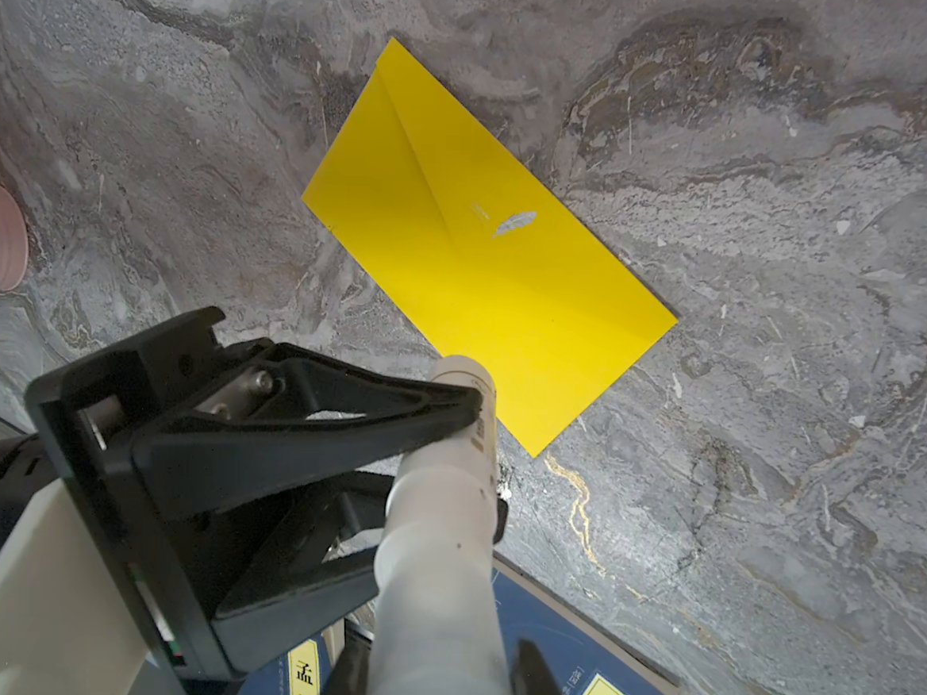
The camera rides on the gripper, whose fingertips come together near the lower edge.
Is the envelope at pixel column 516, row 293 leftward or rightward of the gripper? Right
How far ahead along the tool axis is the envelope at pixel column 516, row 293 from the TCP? 23.2 cm
